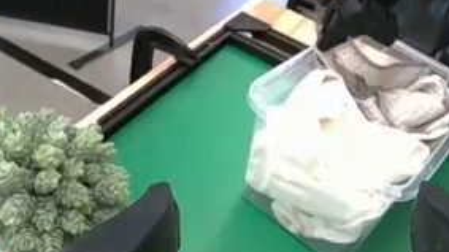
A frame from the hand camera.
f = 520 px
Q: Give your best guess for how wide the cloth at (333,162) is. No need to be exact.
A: 15 cm
